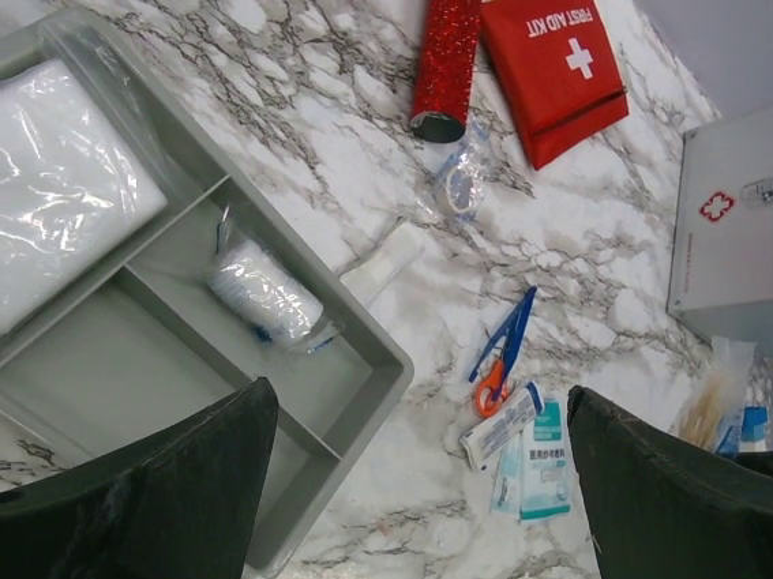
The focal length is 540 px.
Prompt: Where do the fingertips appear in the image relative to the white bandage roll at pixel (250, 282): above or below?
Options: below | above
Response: below

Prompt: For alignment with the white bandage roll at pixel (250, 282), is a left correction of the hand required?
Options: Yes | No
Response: Yes

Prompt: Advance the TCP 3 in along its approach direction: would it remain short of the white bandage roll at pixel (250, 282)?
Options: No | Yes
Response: Yes

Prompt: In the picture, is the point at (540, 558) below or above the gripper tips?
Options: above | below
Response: below

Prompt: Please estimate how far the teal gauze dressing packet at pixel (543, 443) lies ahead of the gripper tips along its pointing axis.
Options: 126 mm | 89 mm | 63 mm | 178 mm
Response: 126 mm

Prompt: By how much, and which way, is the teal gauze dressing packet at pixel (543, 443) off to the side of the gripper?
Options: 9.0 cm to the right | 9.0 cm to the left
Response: 9.0 cm to the right

